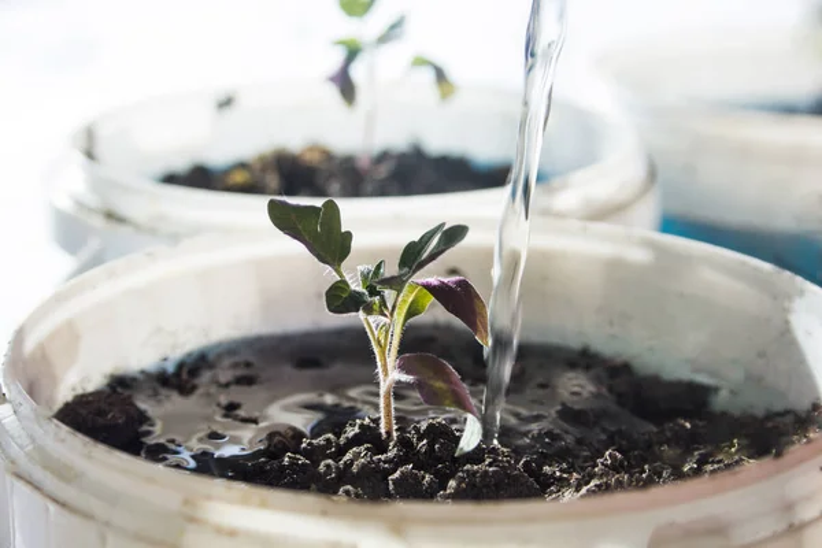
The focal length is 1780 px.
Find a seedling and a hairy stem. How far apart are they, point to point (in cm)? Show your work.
Seedling: pixel (395, 306), depth ≈ 38.7 cm
Hairy stem: pixel (382, 380), depth ≈ 39.4 cm
Gap across the image ≈ 1.7 cm
Depth gap = 39.4 − 38.7 = 0.7 cm
Total distance = √(gap across the image² + depth gap²) = √(1.7² + 0.7²) = 1.8 cm
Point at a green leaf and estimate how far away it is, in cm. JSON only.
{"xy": [424, 254], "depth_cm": 38.3}
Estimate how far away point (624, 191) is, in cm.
55.4
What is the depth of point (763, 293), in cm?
45.4
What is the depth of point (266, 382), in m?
0.457
